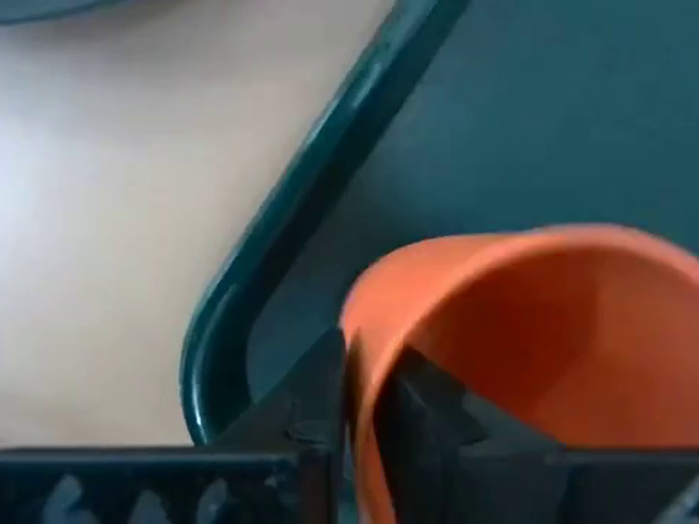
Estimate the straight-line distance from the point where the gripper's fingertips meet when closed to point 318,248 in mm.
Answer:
92

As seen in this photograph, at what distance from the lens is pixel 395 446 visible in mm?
80

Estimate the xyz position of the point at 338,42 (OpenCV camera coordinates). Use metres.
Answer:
(-0.005, -0.085, 0.183)

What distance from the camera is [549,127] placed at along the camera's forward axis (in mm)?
206

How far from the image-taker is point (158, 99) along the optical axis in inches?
6.92

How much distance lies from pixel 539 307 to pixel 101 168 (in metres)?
0.16

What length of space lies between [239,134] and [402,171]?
6.8 centimetres

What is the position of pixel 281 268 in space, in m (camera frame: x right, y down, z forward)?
(-0.028, 0.003, 0.191)

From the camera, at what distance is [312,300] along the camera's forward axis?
20.1 centimetres

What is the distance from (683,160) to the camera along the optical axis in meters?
0.22

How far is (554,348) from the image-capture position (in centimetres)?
13.9

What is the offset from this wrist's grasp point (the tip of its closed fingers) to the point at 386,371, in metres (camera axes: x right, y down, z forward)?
(0.005, -0.001, -0.027)

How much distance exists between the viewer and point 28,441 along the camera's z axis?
195mm

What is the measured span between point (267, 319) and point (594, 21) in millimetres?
183

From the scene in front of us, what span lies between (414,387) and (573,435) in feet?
0.25

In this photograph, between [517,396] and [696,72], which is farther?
[696,72]

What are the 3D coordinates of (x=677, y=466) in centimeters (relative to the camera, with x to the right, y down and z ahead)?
(2.4, 1.5, 3.6)

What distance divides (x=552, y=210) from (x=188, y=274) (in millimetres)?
160

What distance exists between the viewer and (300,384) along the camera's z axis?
0.07 metres

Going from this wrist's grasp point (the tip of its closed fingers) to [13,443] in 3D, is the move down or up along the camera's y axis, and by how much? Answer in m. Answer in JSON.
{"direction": "down", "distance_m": 0.060}

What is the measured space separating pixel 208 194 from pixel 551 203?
0.15 metres

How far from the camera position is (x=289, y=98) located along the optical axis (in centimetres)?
18.5

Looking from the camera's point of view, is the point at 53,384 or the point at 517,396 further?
the point at 53,384

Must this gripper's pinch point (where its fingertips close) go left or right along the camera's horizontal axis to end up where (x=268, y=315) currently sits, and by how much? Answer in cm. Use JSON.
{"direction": "left", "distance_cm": 3.6}

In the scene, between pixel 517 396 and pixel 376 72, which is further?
pixel 376 72
